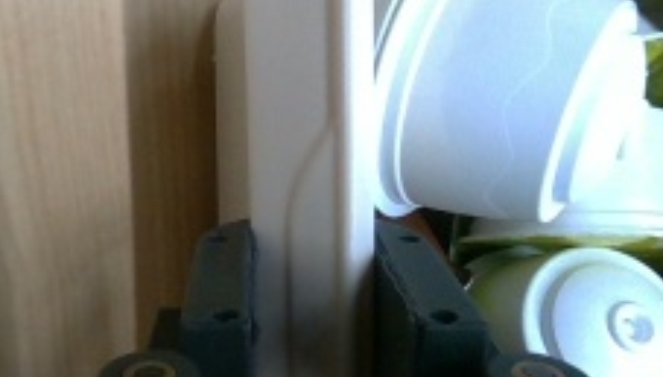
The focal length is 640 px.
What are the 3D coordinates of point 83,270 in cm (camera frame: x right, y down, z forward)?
(-5.0, 1.6, 12.2)

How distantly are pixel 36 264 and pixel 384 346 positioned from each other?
0.070 metres

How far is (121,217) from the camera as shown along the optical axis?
0.131 meters

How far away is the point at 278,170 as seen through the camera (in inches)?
3.40

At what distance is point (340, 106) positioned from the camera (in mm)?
82

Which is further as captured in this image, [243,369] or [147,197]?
[147,197]

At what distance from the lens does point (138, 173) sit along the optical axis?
0.135 meters

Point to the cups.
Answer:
(503, 86)

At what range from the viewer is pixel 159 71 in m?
0.141

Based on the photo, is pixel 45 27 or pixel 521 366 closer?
pixel 521 366

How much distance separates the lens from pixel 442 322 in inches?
2.95

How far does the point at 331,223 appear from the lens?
0.084 m

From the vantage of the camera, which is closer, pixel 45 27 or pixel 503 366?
pixel 503 366

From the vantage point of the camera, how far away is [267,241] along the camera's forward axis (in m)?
0.088

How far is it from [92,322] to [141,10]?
6.7 centimetres

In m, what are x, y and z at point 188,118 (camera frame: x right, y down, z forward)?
(-0.034, -0.016, 0.148)

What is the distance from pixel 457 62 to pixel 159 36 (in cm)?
7.2
